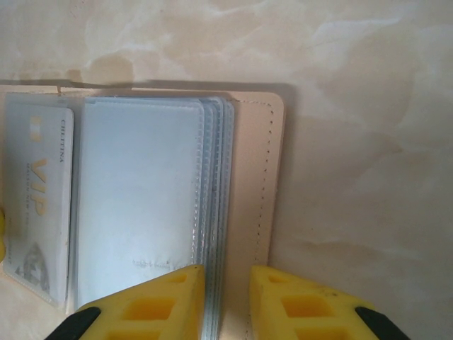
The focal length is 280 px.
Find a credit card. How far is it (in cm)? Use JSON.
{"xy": [39, 130], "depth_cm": 12.3}
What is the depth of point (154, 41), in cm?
10.6
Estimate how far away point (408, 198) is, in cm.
7.5
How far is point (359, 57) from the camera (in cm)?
7.8
